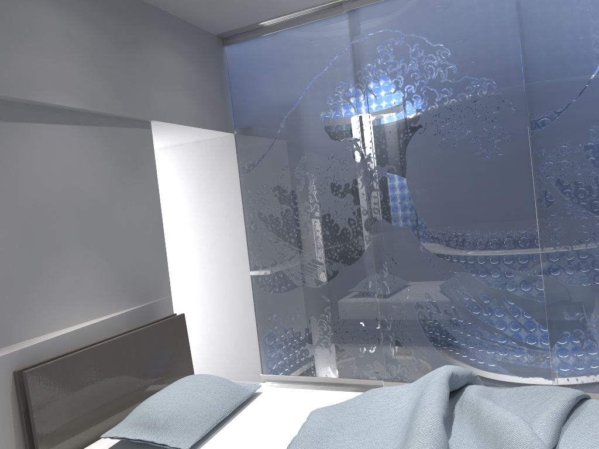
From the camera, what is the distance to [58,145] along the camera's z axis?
2.61 metres

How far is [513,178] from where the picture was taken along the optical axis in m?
3.21

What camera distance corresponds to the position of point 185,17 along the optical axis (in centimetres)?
357

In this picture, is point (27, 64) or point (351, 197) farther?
point (351, 197)

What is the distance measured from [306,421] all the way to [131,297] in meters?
1.37

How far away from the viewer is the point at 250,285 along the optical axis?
4.15 metres

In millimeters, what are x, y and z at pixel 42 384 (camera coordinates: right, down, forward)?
(-1074, 669, 2168)

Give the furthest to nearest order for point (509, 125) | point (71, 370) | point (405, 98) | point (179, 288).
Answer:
point (179, 288) → point (405, 98) → point (509, 125) → point (71, 370)

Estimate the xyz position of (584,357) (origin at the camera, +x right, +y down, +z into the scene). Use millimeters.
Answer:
(1700, 795, 3099)

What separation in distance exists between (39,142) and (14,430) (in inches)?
51.2

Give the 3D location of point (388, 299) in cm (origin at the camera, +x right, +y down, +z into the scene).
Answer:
(62, 52, 362)

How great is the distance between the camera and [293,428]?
222 cm

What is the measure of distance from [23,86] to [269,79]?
1.90m

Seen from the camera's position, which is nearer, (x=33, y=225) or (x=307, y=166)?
(x=33, y=225)

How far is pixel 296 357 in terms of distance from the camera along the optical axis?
400 cm

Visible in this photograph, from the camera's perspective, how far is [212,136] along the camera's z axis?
4.11m

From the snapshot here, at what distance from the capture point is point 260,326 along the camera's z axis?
411 centimetres

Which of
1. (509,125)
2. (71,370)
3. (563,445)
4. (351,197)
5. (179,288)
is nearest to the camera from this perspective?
(563,445)

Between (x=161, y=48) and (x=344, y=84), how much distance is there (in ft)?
4.12

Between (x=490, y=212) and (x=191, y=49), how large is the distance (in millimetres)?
2318

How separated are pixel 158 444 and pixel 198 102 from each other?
237 centimetres

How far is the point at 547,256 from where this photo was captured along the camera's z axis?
10.3 ft

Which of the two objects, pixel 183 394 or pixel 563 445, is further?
pixel 183 394
